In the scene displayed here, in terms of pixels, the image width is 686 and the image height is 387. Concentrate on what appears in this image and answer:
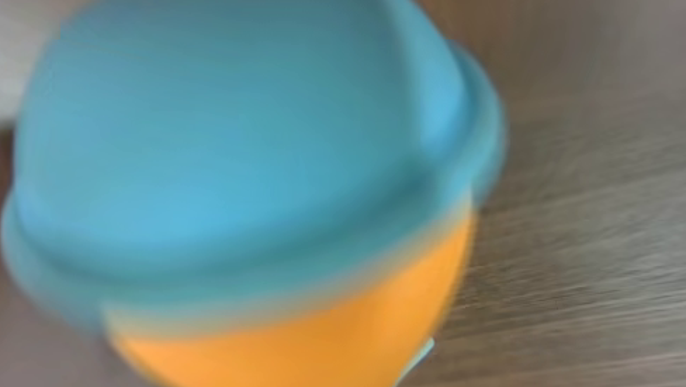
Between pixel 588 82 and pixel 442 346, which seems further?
pixel 442 346

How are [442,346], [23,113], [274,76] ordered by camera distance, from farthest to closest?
[442,346] > [23,113] > [274,76]

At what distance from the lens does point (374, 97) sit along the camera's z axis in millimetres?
130

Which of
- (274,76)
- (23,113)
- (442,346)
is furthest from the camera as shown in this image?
(442,346)

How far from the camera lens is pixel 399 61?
13.1 cm

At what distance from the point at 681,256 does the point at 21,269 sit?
0.759ft

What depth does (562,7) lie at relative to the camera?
0.439ft

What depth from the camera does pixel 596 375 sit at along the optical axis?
0.173 m

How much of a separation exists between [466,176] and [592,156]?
0.041 m

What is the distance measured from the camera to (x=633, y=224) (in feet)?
0.504

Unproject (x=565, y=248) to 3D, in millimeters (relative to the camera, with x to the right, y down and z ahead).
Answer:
(76, 19, 157)

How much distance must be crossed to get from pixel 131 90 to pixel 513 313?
14.6 cm

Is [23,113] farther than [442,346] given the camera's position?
No

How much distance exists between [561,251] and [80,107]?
16.1cm

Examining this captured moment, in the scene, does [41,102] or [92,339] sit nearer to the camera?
[41,102]

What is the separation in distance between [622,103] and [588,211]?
0.035 m

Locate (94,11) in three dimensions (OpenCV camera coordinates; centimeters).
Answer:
(-7.5, -5.5, 13.5)

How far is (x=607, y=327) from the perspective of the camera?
16.6cm

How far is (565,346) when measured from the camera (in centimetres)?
16.9

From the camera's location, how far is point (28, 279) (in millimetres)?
161

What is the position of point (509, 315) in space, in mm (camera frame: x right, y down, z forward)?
(60, 44, 166)

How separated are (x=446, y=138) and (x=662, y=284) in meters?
0.095

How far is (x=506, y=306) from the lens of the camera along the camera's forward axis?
16.5 cm
